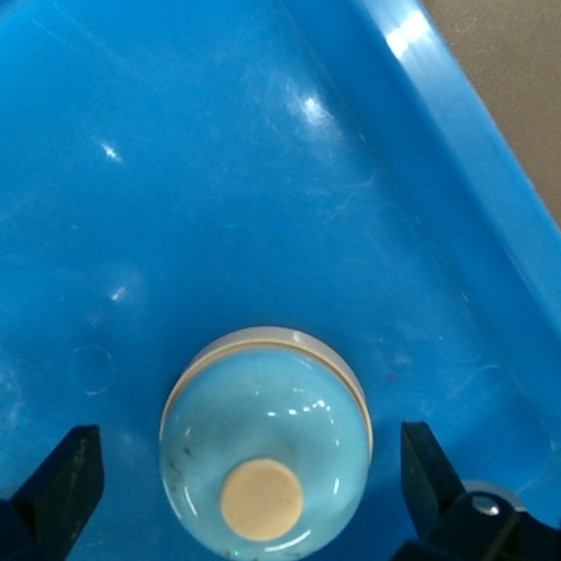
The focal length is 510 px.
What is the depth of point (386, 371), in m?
0.162
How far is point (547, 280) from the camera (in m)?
0.128
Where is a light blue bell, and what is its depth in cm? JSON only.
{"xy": [266, 443], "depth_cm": 12.7}
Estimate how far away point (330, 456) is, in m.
0.130
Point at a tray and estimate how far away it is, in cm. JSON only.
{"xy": [492, 233], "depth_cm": 12.9}
